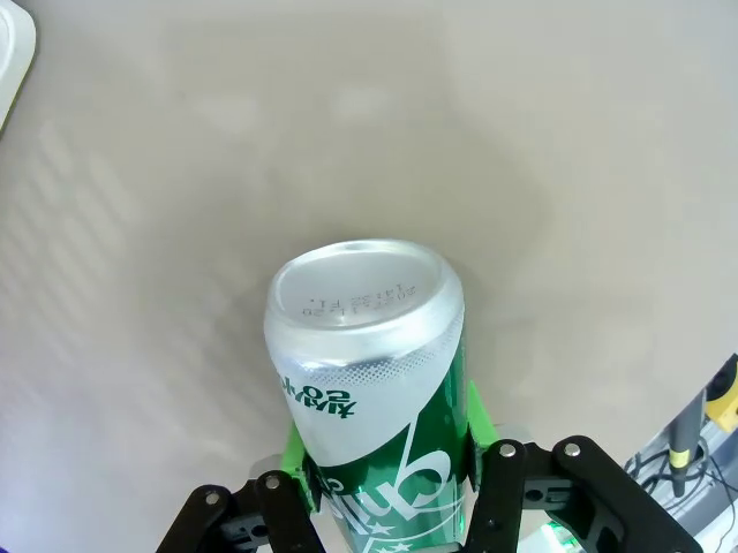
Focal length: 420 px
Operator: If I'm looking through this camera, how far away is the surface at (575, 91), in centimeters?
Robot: About 11.4 centimeters.
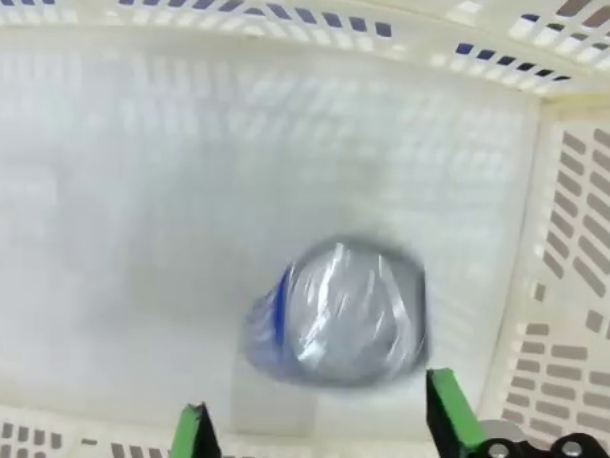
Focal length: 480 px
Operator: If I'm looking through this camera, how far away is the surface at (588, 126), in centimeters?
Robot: About 23.1 centimeters.
